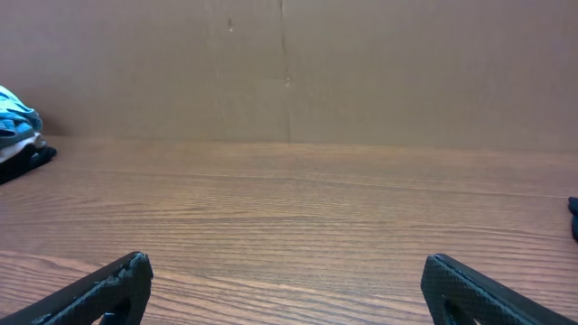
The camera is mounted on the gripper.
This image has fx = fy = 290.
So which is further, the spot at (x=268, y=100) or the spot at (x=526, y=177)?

the spot at (x=268, y=100)

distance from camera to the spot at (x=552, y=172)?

0.484 m

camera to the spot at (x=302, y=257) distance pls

0.344 m

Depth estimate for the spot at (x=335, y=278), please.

0.315 m

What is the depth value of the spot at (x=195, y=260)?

0.349 m

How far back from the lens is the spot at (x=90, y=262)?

0.352 m

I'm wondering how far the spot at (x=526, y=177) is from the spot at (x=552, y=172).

0.051 m

